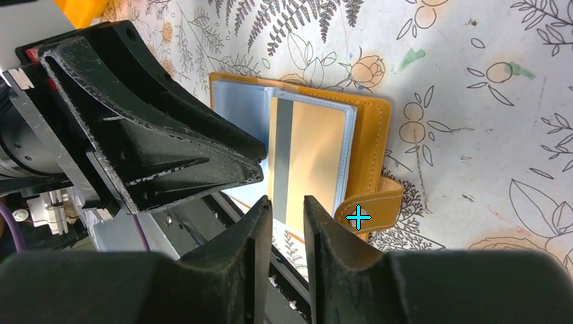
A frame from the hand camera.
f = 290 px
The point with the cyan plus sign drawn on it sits 3.6 cm from the gripper's fingertips.
